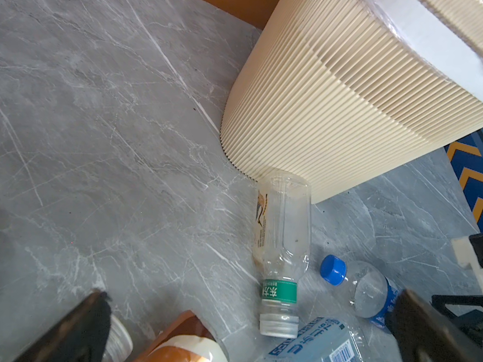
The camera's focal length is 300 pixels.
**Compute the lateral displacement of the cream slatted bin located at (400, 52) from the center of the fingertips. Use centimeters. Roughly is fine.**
11 centimeters right

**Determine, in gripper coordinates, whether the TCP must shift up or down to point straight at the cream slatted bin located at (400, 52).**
up

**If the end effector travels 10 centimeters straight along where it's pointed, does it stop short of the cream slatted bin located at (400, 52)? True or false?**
true

